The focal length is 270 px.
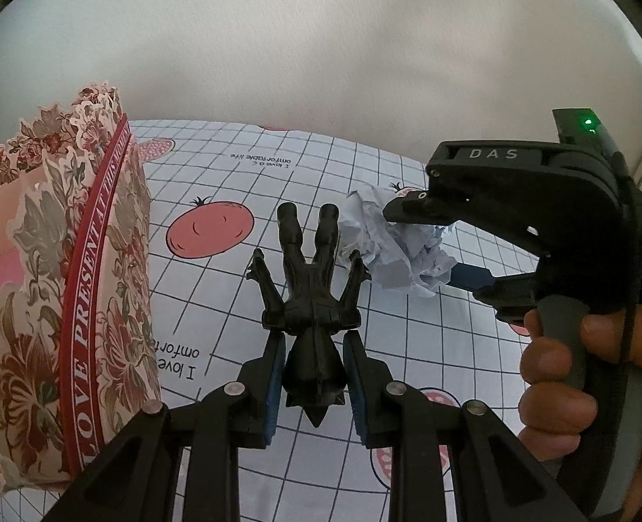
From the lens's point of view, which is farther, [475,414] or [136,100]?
[136,100]

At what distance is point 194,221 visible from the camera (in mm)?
205

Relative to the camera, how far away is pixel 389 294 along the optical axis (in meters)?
0.191

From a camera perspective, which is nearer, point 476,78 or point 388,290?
point 388,290

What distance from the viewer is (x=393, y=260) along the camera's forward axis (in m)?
0.153

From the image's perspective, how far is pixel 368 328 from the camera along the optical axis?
172 mm

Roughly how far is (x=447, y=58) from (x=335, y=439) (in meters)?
0.418

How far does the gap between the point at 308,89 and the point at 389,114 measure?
119mm

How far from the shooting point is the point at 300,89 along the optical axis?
32.5 centimetres

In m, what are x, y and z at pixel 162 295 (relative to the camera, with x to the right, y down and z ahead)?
(-0.108, 0.023, 0.161)

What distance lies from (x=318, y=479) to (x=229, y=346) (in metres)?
0.094

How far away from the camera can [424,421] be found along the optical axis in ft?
0.199

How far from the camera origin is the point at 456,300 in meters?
0.198

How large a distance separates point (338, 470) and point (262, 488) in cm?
4.2

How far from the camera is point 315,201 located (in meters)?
0.240

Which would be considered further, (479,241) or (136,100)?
(136,100)

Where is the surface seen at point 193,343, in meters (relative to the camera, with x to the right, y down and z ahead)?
(-0.078, 0.050, 0.146)

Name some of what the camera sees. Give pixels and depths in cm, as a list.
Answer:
- black figurine [310,314]: 11.1 cm
- table [233,310]: 16.5 cm
